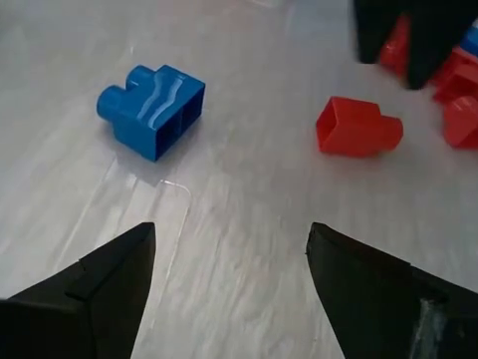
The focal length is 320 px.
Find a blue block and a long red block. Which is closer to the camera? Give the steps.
Blue block: pixel (152, 109), depth: about 21.2 cm
Long red block: pixel (469, 83), depth: about 28.3 cm
Comparison: 21.2 < 28.3
Answer: blue block
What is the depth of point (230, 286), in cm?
18.0
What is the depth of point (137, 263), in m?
0.088
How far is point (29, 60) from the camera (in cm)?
27.5
